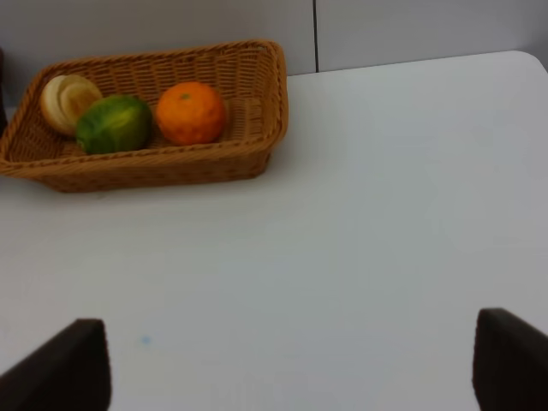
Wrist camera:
- Where along the depth axis is the surface at (152,24), counting from the camera? A rough figure will do. Say it as you would aloud.
- Sixty centimetres
- Taking depth into account, what's the distance between the surface at (152,24) and the surface at (271,190)? A rough figure will do. Say it as you would aloud.
- Twenty-five centimetres
- From the camera's point of view, is the surface at (271,190) or the surface at (365,353) farther away?
- The surface at (271,190)
- Guess how far the surface at (362,220) is from the lens. A rough figure will do. Say it as you would aloud.
- Forty-eight centimetres
- From the camera, how far is the surface at (35,374)? A rough figure will do. Say it as you would aloud.
- Nine centimetres
